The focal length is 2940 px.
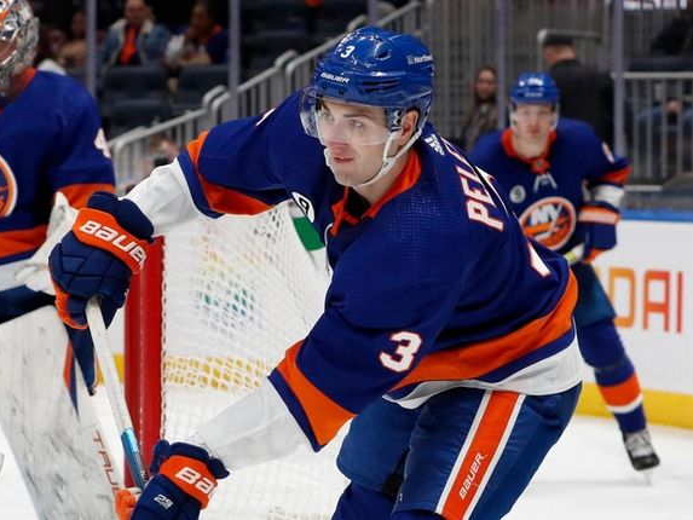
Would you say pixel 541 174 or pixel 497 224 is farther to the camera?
pixel 541 174

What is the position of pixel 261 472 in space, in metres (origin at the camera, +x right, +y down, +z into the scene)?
(-0.20, 0.51, 7.10)

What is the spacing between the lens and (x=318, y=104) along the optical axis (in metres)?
4.04

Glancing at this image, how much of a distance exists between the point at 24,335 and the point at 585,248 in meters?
3.41

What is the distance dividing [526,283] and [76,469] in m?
1.77

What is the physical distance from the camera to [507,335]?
435 cm

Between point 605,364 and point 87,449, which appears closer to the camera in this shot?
point 87,449

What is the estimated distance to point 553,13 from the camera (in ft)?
39.8

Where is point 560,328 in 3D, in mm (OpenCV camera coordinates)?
(330, 105, 4529)

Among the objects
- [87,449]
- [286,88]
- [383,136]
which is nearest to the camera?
[383,136]

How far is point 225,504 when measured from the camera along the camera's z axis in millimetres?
7169

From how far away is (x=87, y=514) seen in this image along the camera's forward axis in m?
5.90

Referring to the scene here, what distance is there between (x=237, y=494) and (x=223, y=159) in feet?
8.14

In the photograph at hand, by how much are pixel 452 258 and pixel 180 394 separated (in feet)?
9.73

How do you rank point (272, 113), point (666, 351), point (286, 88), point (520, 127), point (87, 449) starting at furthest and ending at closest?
point (286, 88), point (666, 351), point (520, 127), point (87, 449), point (272, 113)

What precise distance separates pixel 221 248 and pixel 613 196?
2.30 metres

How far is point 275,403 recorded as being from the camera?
3901 mm

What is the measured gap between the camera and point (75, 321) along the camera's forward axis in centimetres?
477

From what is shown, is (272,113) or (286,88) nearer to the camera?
(272,113)

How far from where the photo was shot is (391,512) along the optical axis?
454 cm

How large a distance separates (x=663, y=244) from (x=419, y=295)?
6.99 meters

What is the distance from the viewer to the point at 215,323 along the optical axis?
6880mm

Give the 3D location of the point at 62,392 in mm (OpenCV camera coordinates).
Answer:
(-570, 266, 5898)
